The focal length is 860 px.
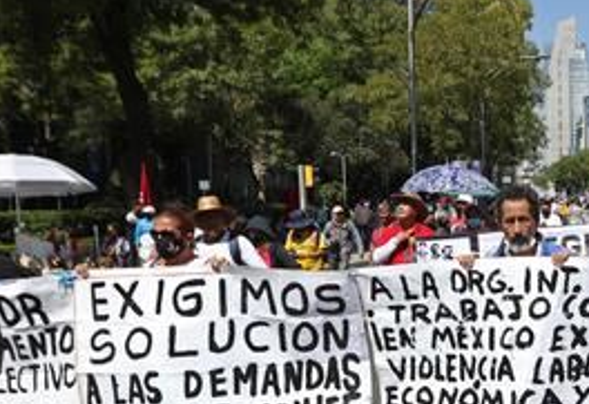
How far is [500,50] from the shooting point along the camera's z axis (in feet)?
110

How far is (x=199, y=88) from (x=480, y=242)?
2243 cm

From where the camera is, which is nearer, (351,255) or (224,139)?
(351,255)

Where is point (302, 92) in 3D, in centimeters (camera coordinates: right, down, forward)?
(41, -456, 3666)

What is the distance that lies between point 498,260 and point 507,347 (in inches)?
16.2

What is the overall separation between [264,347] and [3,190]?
11.8 meters

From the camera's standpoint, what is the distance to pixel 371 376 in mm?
4254

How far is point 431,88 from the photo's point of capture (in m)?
33.3

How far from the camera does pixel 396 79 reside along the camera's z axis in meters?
36.8

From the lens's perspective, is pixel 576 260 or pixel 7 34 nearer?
pixel 576 260

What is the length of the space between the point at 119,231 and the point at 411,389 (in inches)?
757

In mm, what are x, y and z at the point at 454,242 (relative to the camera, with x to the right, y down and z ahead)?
(1267, 318, 6735)

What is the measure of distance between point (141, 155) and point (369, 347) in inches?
556

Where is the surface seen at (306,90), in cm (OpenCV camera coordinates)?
(60, -473, 3723)

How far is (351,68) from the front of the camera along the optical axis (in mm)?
41216

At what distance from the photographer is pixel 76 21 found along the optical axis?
59.8 ft

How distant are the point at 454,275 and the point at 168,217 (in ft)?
5.48

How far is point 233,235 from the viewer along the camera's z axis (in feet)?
17.6

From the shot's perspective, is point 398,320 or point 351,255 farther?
point 351,255

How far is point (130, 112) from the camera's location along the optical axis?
60.8ft

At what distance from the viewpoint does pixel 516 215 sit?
4025 millimetres

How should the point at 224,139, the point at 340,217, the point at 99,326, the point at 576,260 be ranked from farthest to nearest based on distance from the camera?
the point at 224,139 → the point at 340,217 → the point at 99,326 → the point at 576,260

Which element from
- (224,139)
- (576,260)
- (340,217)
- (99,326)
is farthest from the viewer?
(224,139)
